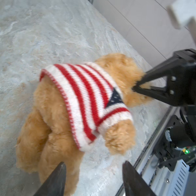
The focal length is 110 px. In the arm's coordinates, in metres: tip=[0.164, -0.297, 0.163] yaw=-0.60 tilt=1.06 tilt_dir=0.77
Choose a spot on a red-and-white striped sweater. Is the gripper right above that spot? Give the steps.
Red-and-white striped sweater: pixel (86, 95)
Where the gripper would land: (76, 171)
Gap right in the image ≈ -0.007 m, after correcting for the viewing angle (in raw pixels, the point is right of the landing spot)
Gap up in the image ≈ 0.070 m
Image right, in the arm's axes = (cos(yaw), sin(yaw)) = (cos(-0.60), sin(-0.60)) = (0.825, -0.565)
Image up, in the arm's axes = (-sin(yaw), cos(yaw)) = (0.565, 0.825)
Move = gap right · image right + gap up · image up = -0.007 · (0.825, -0.565) + 0.070 · (0.565, 0.825) = (0.034, 0.062) m
Goal = tip + move = (0.164, -0.297) + (0.034, 0.062) = (0.198, -0.235) m
Length of the move = √(0.034² + 0.062²) = 0.071 m
Lined up (within 0.02 m)? 0.071 ≥ 0.02, so no
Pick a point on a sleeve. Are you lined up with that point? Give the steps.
Sleeve: pixel (113, 119)
Where the gripper would land: (76, 171)
Gap right in the image ≈ 0.029 m
Gap up in the image ≈ 0.049 m
Image right, in the arm's axes = (cos(yaw), sin(yaw)) = (cos(-0.60), sin(-0.60)) = (0.825, -0.565)
Image up, in the arm's axes = (-sin(yaw), cos(yaw)) = (0.565, 0.825)
Move = gap right · image right + gap up · image up = 0.029 · (0.825, -0.565) + 0.049 · (0.565, 0.825) = (0.052, 0.024) m
Goal = tip + move = (0.164, -0.297) + (0.052, 0.024) = (0.216, -0.273) m
Length of the move = √(0.052² + 0.024²) = 0.057 m
Lined up (within 0.02 m)? 0.057 ≥ 0.02, so no
